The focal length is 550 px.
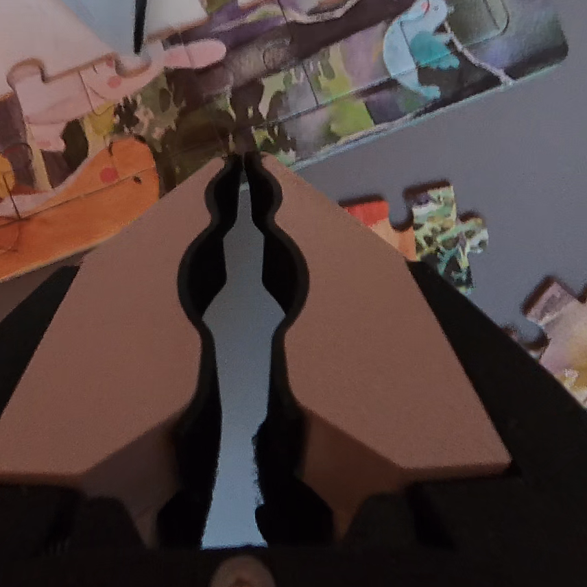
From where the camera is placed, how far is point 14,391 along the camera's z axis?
7.4cm

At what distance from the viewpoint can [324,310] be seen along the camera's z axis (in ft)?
0.29

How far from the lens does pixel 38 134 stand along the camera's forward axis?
0.15 m

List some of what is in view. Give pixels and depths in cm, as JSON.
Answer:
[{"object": "puzzle", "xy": [413, 41], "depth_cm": 15.7}]

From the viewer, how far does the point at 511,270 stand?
0.561 ft
